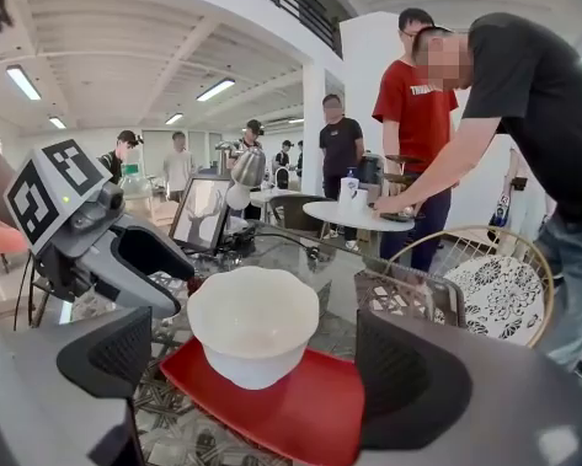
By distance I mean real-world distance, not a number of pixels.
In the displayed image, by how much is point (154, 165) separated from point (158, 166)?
0.123 meters

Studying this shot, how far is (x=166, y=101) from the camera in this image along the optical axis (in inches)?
122.78

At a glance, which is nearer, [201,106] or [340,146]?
[340,146]

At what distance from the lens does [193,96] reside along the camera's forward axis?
10.443 feet

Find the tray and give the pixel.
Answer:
(315,411)

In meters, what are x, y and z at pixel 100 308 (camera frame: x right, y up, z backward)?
(-0.291, -0.127, -0.188)

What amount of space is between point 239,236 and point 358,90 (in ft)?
10.982

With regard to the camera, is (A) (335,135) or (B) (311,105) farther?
(B) (311,105)

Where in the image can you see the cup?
(251, 325)

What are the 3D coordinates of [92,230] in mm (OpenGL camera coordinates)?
(-171, 0, -107)

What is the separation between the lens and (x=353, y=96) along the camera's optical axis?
261.8 cm

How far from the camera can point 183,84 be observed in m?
2.545

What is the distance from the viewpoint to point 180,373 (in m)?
0.138

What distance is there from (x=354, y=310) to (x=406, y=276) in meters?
0.164

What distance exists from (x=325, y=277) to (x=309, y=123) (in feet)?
8.364

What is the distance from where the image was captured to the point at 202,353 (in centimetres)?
16.7

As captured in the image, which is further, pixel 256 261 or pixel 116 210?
pixel 256 261

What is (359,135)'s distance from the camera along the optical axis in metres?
1.785

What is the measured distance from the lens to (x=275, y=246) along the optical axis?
46.9 cm
